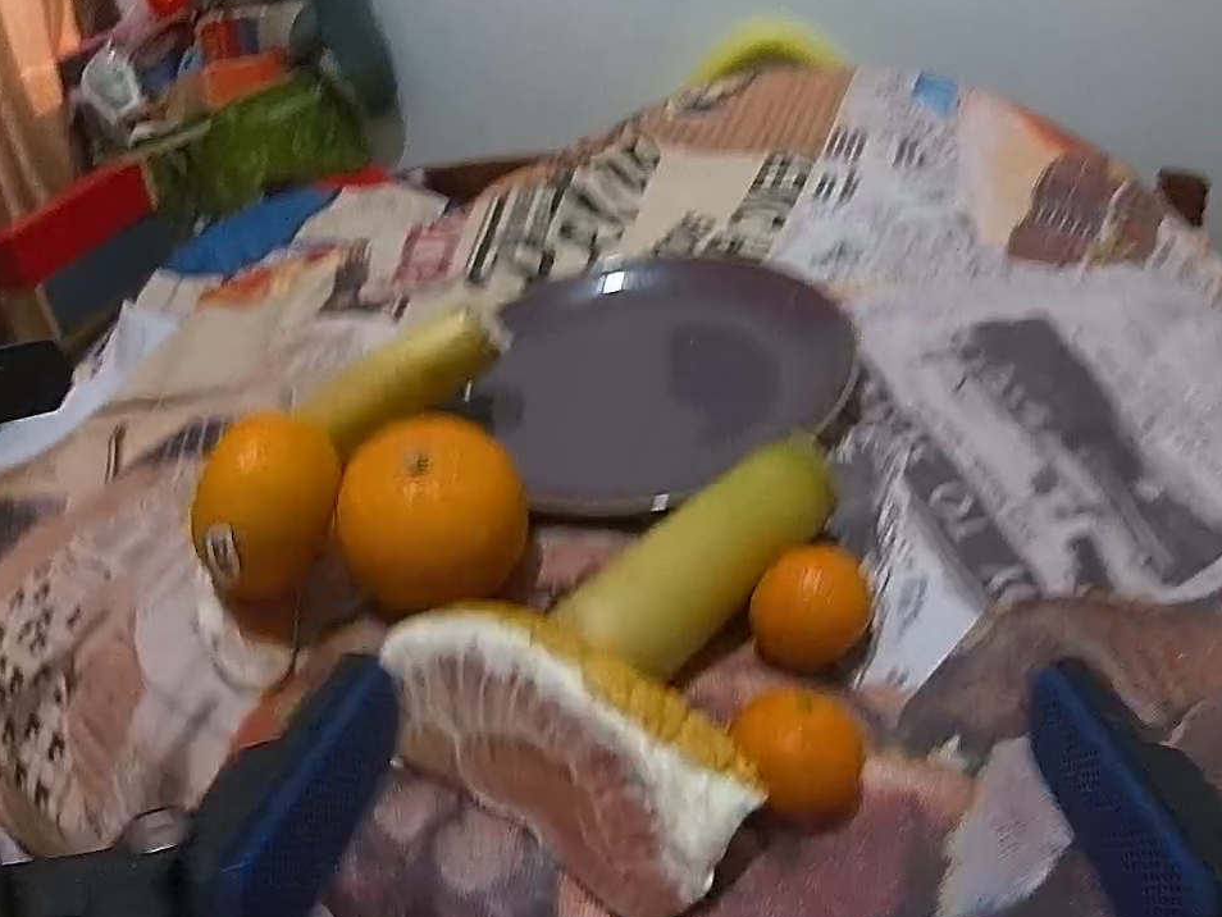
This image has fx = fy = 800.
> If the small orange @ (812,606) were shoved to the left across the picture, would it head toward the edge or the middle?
The middle.
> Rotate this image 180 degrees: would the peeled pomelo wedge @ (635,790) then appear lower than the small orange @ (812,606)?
No.
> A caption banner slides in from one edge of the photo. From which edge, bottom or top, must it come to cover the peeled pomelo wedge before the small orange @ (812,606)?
Bottom.
